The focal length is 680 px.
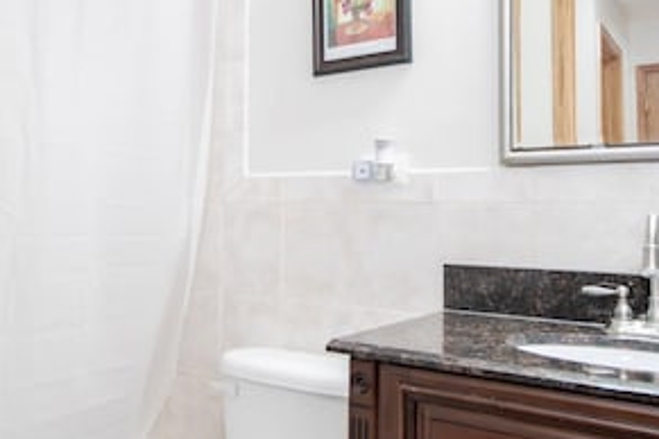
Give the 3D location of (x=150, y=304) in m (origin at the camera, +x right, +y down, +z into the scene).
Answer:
(-0.48, 0.22, 1.76)

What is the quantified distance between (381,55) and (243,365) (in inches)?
32.5

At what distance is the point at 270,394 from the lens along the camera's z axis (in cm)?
156

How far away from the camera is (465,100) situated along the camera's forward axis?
1.62 meters

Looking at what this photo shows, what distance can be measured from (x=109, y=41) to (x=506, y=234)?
3.37 ft

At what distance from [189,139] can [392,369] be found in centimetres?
102

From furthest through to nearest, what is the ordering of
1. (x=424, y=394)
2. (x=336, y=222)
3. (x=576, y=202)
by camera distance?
(x=336, y=222) → (x=576, y=202) → (x=424, y=394)

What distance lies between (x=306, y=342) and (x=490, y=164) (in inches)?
25.6

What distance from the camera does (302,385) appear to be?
1.50 m

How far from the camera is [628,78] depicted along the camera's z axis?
146 centimetres

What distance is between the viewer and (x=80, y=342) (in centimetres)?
156

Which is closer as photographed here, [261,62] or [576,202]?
[576,202]

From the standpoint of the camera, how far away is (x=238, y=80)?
1.93m

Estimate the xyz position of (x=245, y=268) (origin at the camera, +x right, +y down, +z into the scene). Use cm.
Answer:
(-24, 14, 190)

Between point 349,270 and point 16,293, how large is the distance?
80 cm

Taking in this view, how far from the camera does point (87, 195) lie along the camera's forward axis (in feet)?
5.06

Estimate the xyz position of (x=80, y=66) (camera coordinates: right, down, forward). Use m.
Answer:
(-0.58, -0.36, 1.51)

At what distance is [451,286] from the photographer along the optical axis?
1605 mm

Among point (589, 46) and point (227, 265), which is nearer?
point (589, 46)

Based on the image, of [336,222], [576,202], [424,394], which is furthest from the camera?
[336,222]

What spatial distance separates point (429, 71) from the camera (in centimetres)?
166

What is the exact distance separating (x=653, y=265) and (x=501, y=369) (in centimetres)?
49

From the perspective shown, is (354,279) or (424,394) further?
(354,279)
